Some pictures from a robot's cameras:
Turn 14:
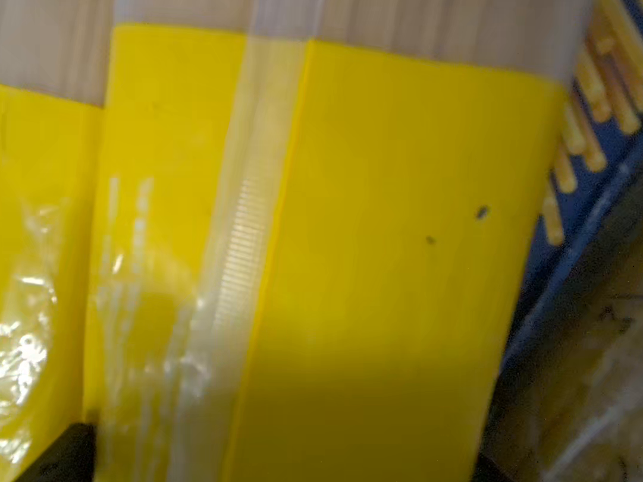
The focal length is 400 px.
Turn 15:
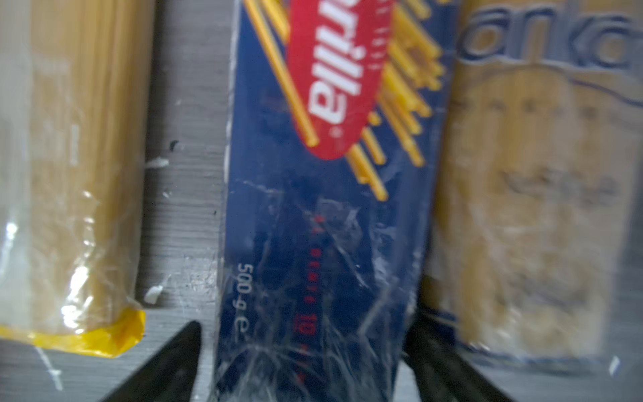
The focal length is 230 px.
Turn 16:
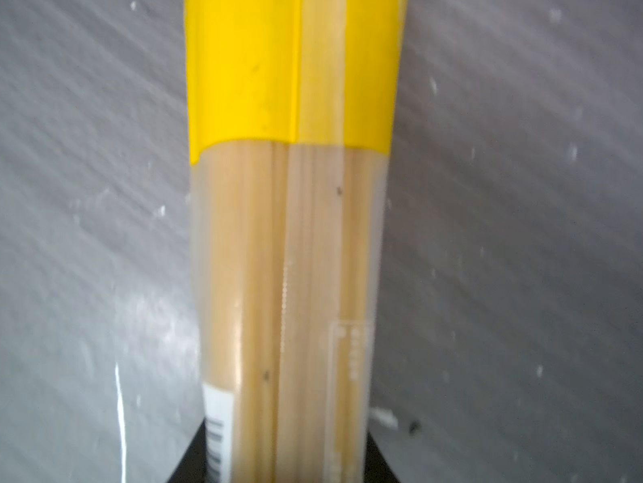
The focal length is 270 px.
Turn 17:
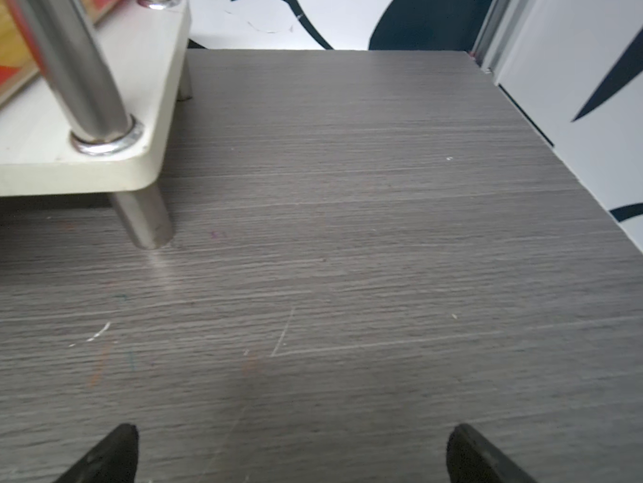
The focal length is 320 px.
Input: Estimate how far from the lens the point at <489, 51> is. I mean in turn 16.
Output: About 4.9 inches.
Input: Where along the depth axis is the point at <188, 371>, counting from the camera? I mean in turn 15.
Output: About 3.3 inches.
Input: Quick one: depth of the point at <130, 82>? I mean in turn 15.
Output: About 3.4 inches.
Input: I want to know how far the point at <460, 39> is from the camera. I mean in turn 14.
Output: About 2.5 inches.
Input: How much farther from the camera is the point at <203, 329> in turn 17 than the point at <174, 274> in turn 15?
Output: 1.9 inches.
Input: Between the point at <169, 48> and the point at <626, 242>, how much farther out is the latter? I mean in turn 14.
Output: About 1.4 inches.
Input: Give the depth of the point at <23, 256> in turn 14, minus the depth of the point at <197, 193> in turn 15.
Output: -1.1 inches.
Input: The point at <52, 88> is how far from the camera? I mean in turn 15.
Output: About 3.1 inches.
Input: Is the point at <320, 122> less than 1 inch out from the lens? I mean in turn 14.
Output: No.
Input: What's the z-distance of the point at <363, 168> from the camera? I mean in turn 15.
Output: About 2.8 inches.
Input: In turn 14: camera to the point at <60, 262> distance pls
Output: About 3.1 inches.
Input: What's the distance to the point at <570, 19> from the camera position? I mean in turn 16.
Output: About 5.1 inches.
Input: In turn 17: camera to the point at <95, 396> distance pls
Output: About 5.2 inches.
